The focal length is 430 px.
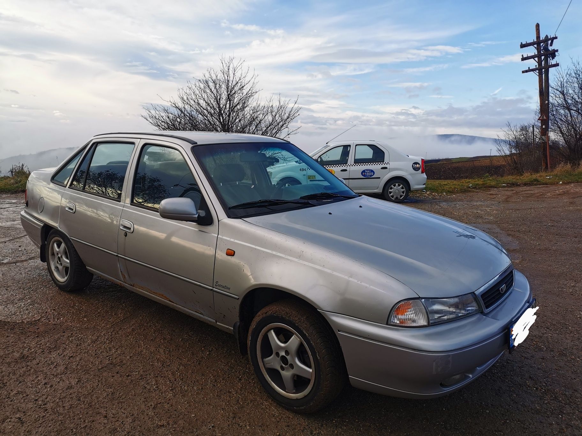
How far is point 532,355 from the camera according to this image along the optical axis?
3.24 meters

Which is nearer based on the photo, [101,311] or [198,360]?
[198,360]

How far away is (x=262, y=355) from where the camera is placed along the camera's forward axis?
2.70 metres

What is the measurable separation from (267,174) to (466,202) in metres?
9.66

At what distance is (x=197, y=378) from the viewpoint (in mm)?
2973

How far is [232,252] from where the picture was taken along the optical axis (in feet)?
9.06

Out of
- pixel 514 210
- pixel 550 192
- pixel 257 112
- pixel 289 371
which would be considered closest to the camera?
pixel 289 371

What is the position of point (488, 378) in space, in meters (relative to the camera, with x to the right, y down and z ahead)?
(1.34, 1.09, 2.95)

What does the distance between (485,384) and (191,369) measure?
2004mm

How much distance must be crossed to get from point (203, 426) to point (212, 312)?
75 cm

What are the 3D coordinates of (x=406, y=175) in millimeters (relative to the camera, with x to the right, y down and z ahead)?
(3145, -1165, 11875)

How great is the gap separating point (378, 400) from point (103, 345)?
7.09 feet

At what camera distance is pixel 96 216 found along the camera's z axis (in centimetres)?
383

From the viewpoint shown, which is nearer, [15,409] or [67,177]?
[15,409]

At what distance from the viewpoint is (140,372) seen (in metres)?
3.04

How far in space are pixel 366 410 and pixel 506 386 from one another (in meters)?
0.98

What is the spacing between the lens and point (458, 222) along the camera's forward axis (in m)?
3.56

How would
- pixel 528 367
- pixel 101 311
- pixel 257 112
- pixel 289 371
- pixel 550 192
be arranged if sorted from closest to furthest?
pixel 289 371 < pixel 528 367 < pixel 101 311 < pixel 550 192 < pixel 257 112

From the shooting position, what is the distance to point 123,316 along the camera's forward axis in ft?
13.0

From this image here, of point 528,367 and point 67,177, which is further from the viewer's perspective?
point 67,177

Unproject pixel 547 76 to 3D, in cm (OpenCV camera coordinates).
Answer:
(1437, -796, 2431)

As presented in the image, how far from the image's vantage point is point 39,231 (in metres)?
4.66

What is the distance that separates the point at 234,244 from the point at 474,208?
30.0 feet
